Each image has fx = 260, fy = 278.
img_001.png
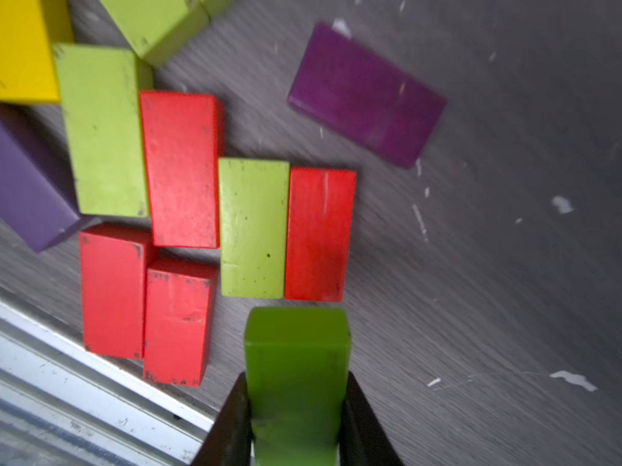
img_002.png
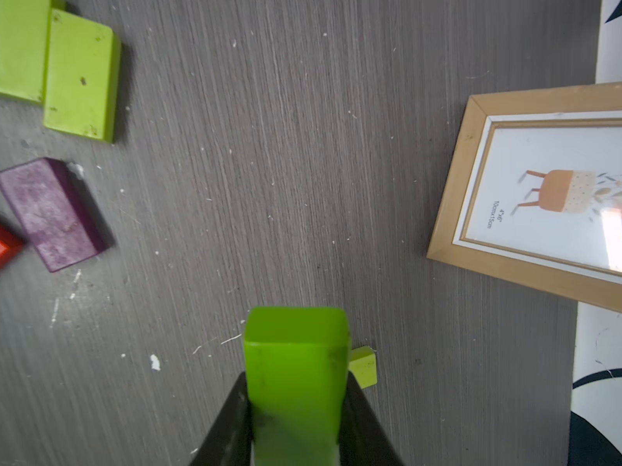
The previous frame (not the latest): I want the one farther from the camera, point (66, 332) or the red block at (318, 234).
point (66, 332)
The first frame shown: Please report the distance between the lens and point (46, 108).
10.8 cm
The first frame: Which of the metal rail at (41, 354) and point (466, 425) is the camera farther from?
point (466, 425)
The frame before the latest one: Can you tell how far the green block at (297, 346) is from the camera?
7.1 cm
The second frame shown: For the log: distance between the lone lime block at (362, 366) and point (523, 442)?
28.2 cm
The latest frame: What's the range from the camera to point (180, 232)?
18.3 cm
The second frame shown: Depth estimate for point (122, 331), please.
17.9 cm
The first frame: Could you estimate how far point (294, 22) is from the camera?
10.6 cm
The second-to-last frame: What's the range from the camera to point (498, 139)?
12.2 cm
